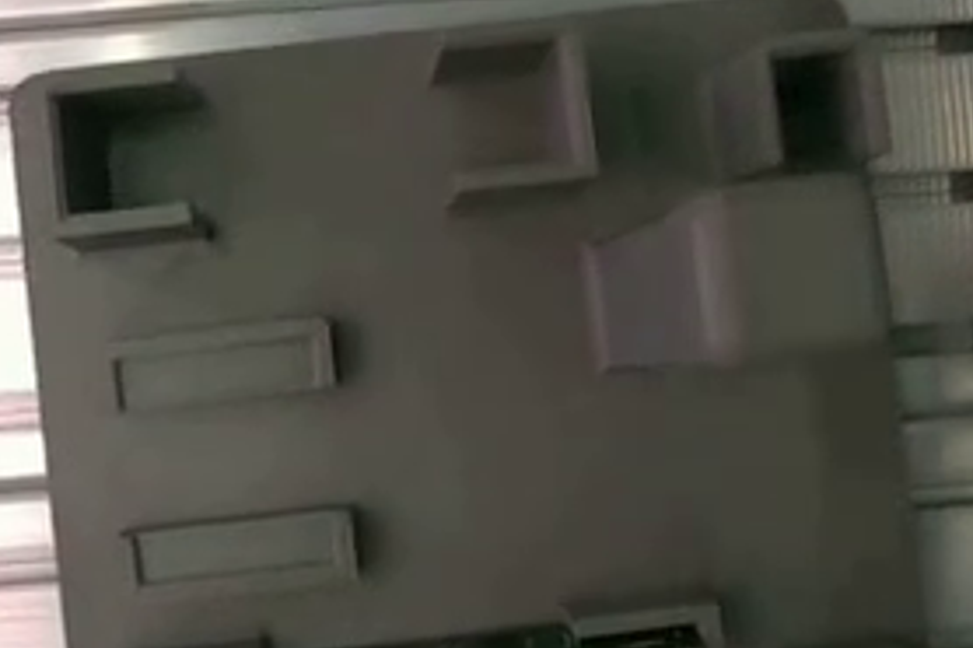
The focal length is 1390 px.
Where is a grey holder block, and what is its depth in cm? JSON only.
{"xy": [722, 285], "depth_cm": 21.7}
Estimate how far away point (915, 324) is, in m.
0.36
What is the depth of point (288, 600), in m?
0.35
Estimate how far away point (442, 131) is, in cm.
35.3
